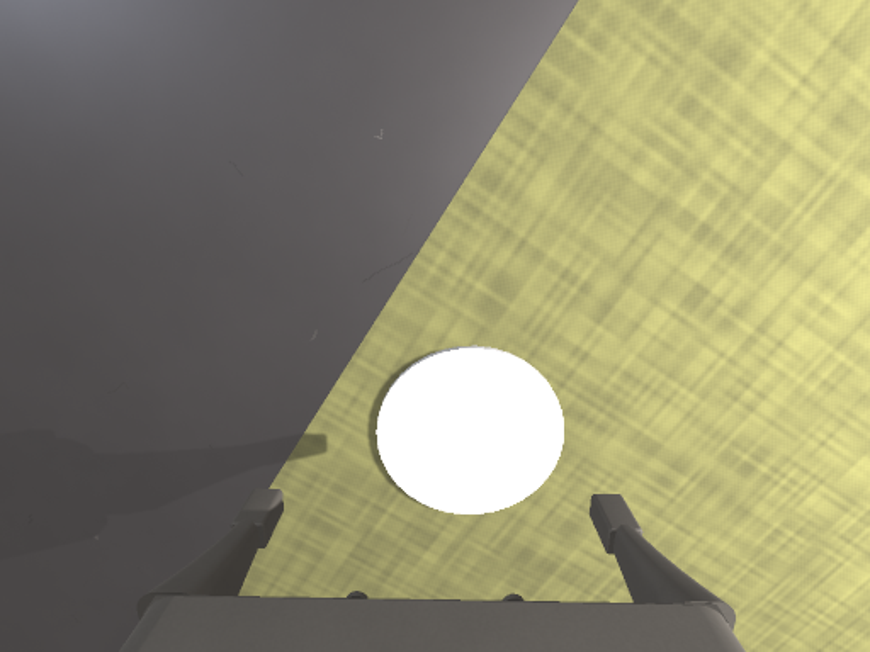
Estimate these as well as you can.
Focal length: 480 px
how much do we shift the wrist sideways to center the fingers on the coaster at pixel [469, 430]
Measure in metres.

right: 0.017 metres

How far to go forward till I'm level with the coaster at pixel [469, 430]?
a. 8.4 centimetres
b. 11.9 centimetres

a

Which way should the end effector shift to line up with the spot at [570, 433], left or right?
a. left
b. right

b

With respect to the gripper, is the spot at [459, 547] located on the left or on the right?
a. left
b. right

b

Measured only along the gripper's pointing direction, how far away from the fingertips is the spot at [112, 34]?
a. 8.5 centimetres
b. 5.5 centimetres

a

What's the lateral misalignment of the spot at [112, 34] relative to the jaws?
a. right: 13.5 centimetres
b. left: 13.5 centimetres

b

